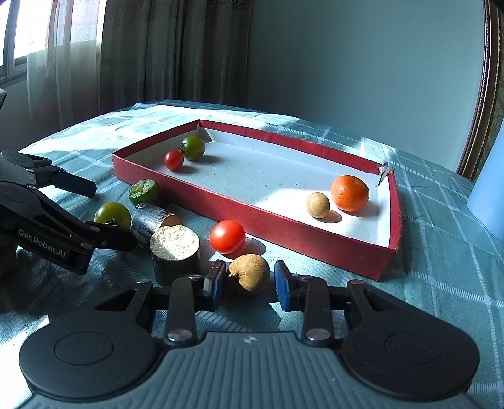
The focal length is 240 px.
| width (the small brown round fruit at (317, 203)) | 23 millimetres |
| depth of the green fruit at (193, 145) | 301 millimetres |
